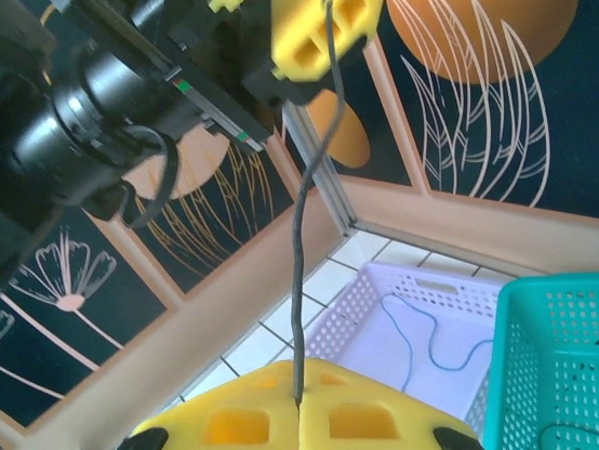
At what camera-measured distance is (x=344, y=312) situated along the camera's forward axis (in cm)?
69.7

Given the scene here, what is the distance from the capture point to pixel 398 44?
0.601 metres

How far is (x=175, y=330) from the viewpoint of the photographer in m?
0.849

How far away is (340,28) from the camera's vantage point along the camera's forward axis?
0.535ft

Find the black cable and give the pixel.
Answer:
(297, 229)

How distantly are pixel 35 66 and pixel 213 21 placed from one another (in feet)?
0.338

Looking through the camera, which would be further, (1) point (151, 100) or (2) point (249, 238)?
(2) point (249, 238)

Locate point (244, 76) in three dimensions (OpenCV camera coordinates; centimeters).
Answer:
(-2.2, -6.1, 17.4)

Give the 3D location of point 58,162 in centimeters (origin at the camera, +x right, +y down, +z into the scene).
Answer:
(-11.4, -2.9, 19.9)

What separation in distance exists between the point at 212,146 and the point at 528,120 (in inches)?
21.09

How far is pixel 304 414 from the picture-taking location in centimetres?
6.7

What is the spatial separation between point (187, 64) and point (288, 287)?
779mm

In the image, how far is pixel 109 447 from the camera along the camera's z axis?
81.3cm

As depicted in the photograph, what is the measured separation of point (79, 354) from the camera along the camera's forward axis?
75.2 cm

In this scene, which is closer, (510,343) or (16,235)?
(16,235)

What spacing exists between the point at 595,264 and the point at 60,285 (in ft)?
2.709

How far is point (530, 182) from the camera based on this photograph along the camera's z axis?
23.12 inches
